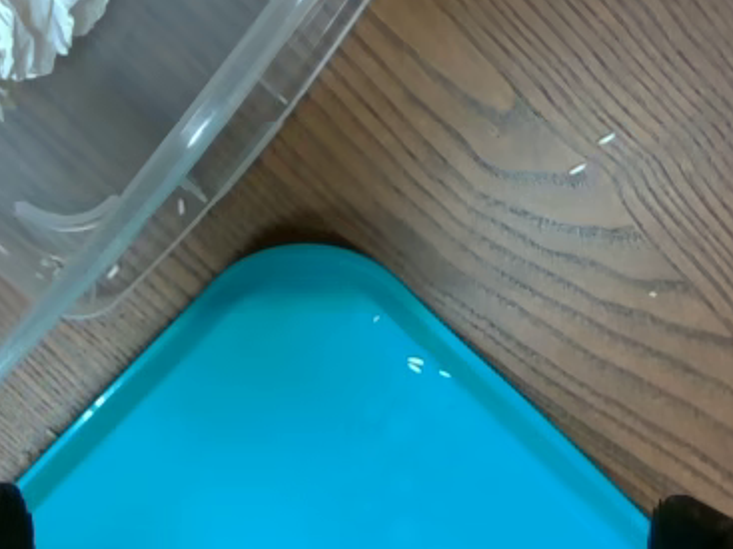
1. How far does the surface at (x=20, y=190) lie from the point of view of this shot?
24.5 centimeters
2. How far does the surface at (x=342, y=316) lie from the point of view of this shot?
25.7 centimeters
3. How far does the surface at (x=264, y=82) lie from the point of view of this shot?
23.8 centimeters
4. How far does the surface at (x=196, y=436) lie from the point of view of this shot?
26.9 centimeters
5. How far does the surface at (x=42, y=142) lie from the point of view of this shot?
24.1 centimeters
